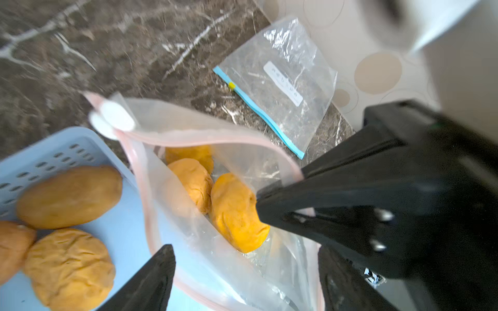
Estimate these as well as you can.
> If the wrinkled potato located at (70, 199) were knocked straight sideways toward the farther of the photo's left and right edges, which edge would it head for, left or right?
right
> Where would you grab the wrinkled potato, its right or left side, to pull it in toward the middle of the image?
right
